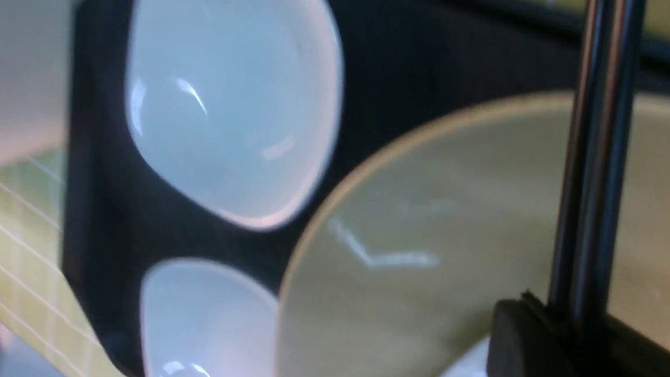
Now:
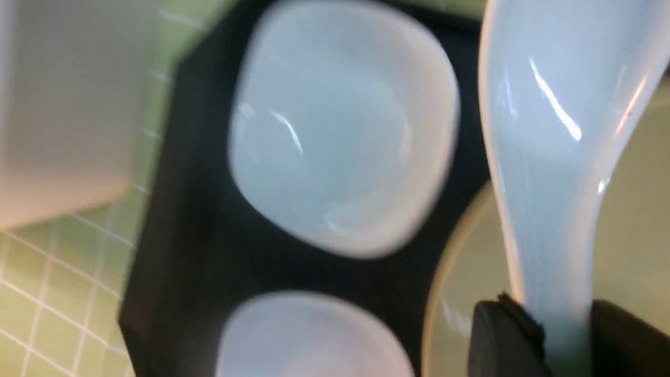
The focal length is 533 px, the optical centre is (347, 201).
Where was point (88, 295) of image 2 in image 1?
[49, 235]
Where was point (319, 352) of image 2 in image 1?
[234, 316]
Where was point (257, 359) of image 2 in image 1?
[182, 315]
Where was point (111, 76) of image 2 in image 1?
[8, 29]
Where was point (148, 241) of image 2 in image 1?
[73, 198]
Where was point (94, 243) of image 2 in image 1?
[48, 189]
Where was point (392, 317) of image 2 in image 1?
hidden
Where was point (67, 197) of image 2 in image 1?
out of view
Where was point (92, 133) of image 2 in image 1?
out of view
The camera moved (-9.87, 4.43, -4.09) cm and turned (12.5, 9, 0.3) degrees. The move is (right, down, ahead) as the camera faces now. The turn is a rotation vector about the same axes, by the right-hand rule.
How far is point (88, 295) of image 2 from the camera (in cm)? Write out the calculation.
Match in image 1: (49, 235)
Lens distortion: small
With the camera's turn undone = (49, 235) rotated by (-12.5, -9, -0.3) degrees = (-89, 369)
Parallax in x = -89 - 88 = -177 px
Pixels from centre = -89 - 347 = -436 px
Depth = (focal length * move right - pixels from centre * move ahead) / parallax = (533 * (-9.87) - (-436) * (-4.09)) / (-177) = (-5260.71 - 1783.24) / (-177) = -7043.95 / (-177) = 39.8 cm
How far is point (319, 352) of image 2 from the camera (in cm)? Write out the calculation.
Match in image 1: (234, 316)
Lens distortion: small
With the camera's turn undone = (234, 316) rotated by (-12.5, -9, -0.3) degrees = (131, 457)
Parallax in x = 131 - 319 = -188 px
Pixels from centre = 131 - 347 = -216 px
Depth = (focal length * move right - pixels from centre * move ahead) / parallax = (533 * (-9.87) - (-216) * (-4.09)) / (-188) = (-5260.71 - 883.44) / (-188) = -6144.15 / (-188) = 32.7 cm
